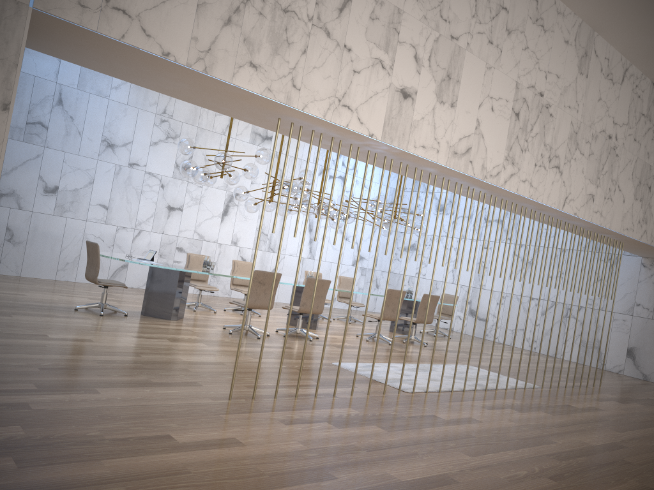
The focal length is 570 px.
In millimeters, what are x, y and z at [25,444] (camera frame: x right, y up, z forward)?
(-1704, -1127, 3198)

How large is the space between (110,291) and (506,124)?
26.0 feet

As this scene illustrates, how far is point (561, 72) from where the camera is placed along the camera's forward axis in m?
7.24

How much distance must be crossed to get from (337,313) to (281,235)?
9611mm

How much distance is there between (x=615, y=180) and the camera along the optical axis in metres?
8.51

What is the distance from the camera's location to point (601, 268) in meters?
12.5

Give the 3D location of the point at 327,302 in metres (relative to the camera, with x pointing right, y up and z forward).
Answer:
(0.02, -1.23, 12.15)

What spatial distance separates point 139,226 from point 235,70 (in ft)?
28.0

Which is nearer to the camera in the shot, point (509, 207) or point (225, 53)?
point (225, 53)

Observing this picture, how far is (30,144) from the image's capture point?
10596 mm

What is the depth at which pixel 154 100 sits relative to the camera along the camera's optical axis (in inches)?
474

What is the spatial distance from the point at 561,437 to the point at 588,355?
25.3 ft

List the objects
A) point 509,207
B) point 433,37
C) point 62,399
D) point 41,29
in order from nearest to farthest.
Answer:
point 41,29 < point 62,399 < point 433,37 < point 509,207

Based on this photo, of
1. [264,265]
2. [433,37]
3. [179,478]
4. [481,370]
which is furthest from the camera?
[264,265]

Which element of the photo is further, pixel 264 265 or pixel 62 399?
pixel 264 265

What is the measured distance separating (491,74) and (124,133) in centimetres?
809

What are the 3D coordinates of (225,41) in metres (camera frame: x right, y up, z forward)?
(-0.75, 1.50, 4.18)

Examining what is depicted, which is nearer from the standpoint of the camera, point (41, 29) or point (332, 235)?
point (41, 29)

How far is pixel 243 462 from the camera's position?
3.49m

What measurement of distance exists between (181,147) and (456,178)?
468 cm

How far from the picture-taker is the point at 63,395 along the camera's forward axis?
418 cm

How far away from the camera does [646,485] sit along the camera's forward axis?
4.44 meters

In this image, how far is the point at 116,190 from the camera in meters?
11.7
